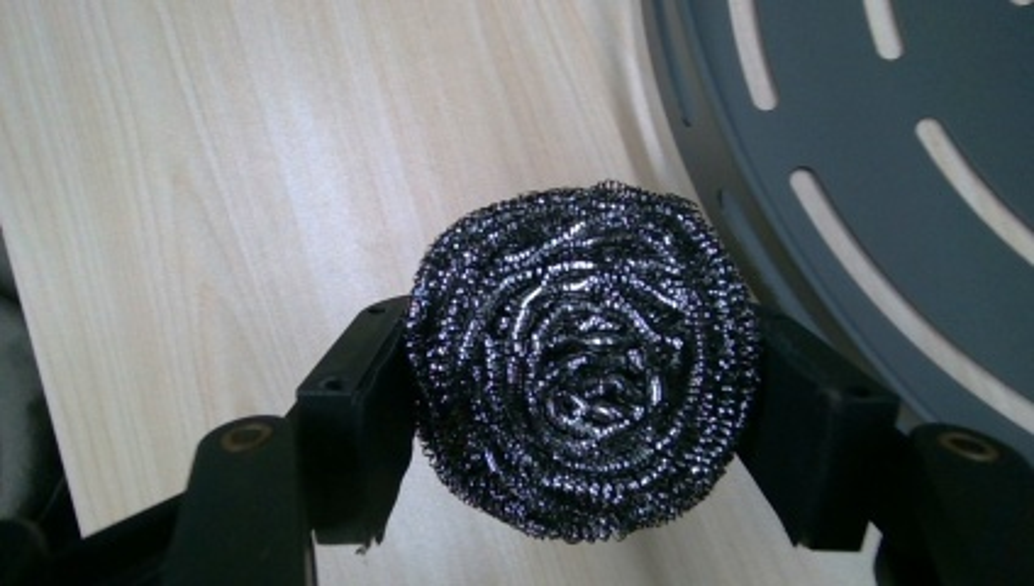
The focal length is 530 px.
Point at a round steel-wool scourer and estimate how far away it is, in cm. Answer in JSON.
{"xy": [584, 325], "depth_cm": 6.5}
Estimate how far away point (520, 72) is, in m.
0.17
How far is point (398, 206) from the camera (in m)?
0.18
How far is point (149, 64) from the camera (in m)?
0.19
